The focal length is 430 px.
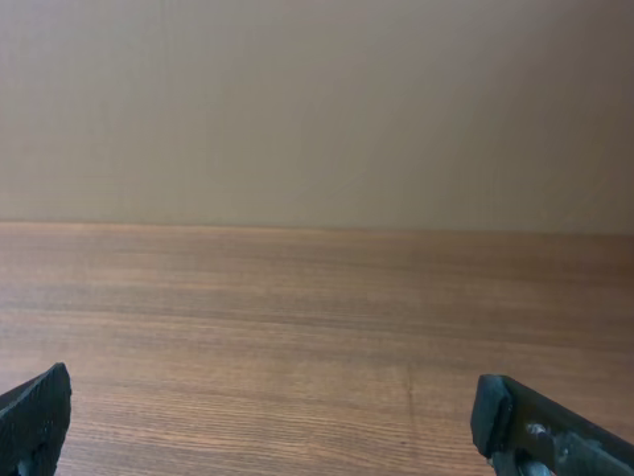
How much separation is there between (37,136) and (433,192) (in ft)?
1.890

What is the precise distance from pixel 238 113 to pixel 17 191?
0.379 meters

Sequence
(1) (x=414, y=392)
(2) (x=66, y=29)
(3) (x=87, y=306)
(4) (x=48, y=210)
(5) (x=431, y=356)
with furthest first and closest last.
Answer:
(4) (x=48, y=210), (2) (x=66, y=29), (3) (x=87, y=306), (5) (x=431, y=356), (1) (x=414, y=392)

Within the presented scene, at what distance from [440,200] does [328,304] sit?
256mm

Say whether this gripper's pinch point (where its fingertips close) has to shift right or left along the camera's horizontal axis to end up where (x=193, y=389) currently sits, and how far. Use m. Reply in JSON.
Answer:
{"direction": "left", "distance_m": 0.092}

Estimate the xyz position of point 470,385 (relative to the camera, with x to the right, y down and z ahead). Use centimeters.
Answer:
(12.4, 11.9, 35.8)

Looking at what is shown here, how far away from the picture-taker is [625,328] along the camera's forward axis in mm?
434

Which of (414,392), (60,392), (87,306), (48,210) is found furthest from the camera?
(48,210)

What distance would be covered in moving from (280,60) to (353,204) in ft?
0.712

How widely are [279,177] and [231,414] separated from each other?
35.9 cm

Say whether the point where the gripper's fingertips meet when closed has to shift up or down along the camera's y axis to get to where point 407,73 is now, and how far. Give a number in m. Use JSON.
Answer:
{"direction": "up", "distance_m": 0.239}

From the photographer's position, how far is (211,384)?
1.141 feet

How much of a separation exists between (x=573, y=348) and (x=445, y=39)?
1.205 ft

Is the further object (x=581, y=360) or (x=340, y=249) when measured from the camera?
(x=340, y=249)

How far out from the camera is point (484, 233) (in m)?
0.626

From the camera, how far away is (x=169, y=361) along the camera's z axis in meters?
0.370

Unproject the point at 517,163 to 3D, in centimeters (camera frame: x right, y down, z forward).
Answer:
(26.3, -9.9, 58.9)

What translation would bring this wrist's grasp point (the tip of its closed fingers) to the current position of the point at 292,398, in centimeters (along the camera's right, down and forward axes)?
(-1.1, 9.2, 24.4)

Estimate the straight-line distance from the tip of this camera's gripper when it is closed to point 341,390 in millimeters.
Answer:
270

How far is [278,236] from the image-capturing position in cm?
60.5

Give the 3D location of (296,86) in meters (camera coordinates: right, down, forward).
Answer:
(-0.027, -0.195, 0.553)

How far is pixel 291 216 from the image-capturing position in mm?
629

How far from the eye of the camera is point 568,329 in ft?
1.409

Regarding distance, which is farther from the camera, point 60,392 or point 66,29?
point 66,29

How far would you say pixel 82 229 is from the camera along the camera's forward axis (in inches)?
24.27

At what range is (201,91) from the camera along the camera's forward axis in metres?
0.558
